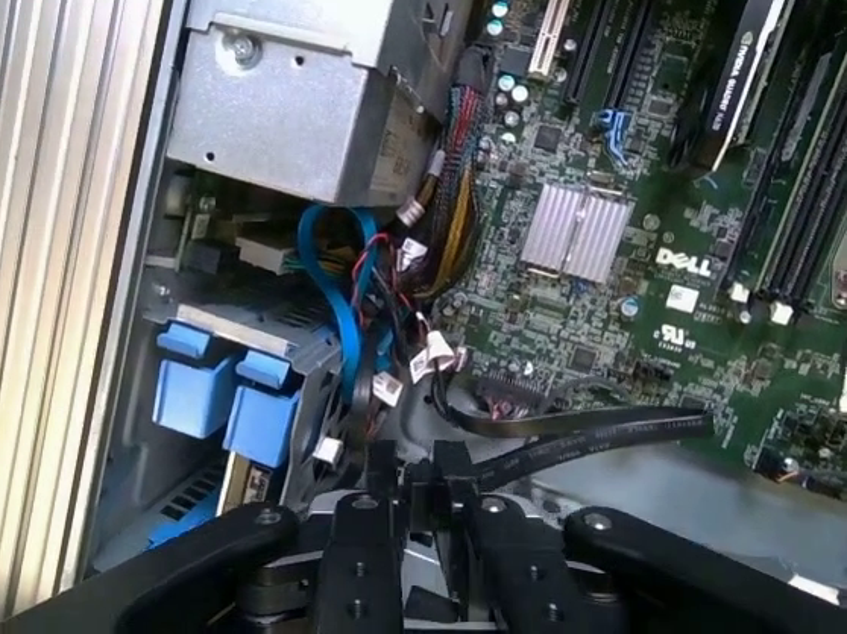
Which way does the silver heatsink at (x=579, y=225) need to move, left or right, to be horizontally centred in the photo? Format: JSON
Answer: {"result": "left"}
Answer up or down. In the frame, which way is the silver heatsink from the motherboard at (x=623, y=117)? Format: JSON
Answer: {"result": "down"}
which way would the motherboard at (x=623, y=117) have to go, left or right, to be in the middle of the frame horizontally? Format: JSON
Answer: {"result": "left"}
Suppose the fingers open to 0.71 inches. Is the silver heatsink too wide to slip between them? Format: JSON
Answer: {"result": true}
